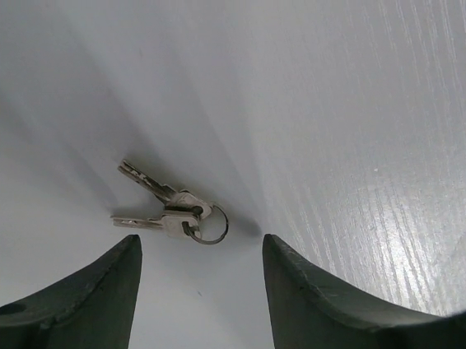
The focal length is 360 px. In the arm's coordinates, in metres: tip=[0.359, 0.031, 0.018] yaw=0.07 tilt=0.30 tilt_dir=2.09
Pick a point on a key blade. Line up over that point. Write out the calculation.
Key blade: pixel (162, 191)
Going straight down, the gripper lands at: (203, 230)
Error right in the picture ≈ -0.017 m
Error up in the picture ≈ 0.019 m
Picture right, in the arm's axes = (cos(yaw), sin(yaw)) = (cos(0.07), sin(0.07)) = (0.998, 0.070)
Picture up, in the arm's axes = (-sin(yaw), cos(yaw)) = (-0.070, 0.998)
Move = error right × picture right + error up × picture up = -0.017 × (0.998, 0.070) + 0.019 × (-0.070, 0.998) = (-0.018, 0.018) m
Goal = tip + move = (0.359, 0.031) + (-0.018, 0.018) = (0.341, 0.049) m
Length of the move = √((-0.018)² + 0.018²) = 0.025 m
Lined up already (within 0.02 m)? 0.025 ≥ 0.02, so no
